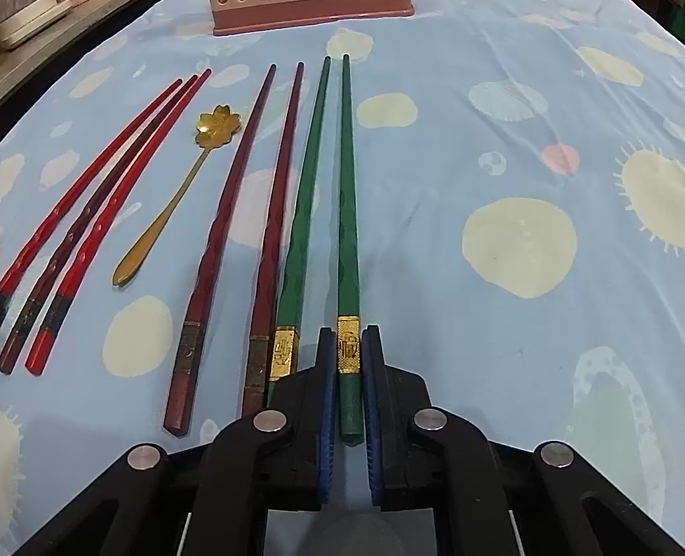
Input: i need the depth for the spot at column 426, row 165
Measure in inches. Answer in JSON.
Output: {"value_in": 7.0}
Input: Camera-to-spot at column 180, row 234 range, in inches? Answer in JSON.
Output: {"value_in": 6.8}
Input: distance camera the spot at column 663, row 171
Measure in inches. Answer in JSON.
Output: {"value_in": 6.1}
